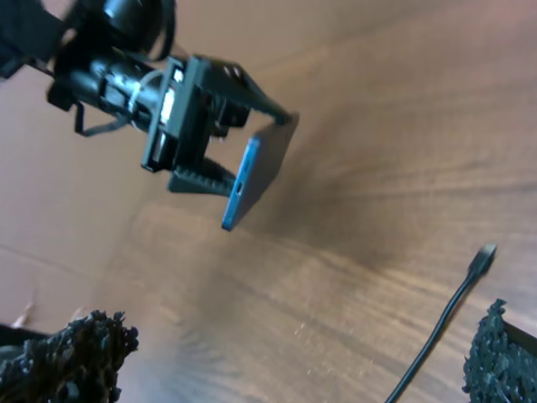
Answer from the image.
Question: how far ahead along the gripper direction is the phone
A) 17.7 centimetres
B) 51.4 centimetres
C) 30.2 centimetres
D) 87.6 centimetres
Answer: A

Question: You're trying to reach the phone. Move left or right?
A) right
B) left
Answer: B

